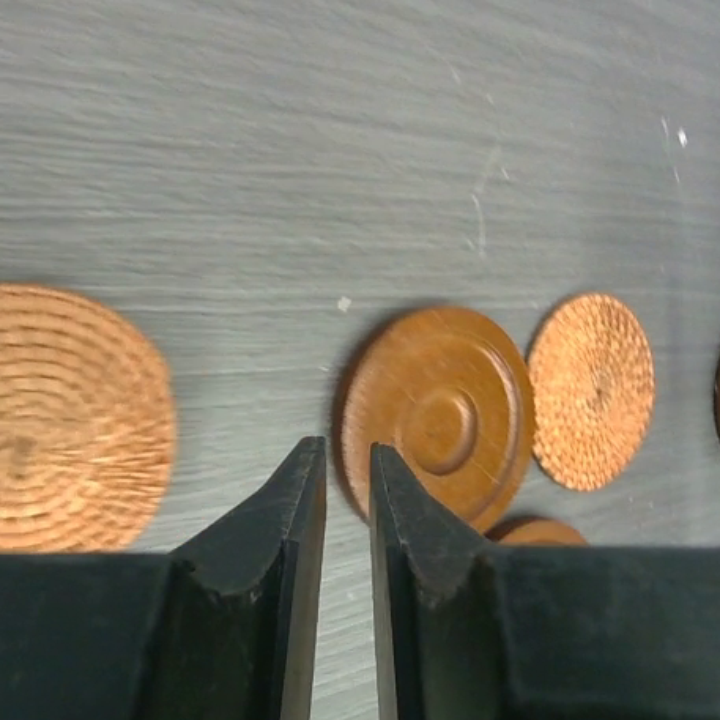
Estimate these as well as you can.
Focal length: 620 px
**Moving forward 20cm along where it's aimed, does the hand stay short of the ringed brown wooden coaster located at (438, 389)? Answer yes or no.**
no

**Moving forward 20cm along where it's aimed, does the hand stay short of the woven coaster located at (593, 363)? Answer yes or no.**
no

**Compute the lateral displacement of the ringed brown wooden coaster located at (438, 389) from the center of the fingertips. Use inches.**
1.6in right

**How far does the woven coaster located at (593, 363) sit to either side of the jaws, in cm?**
13.2cm right

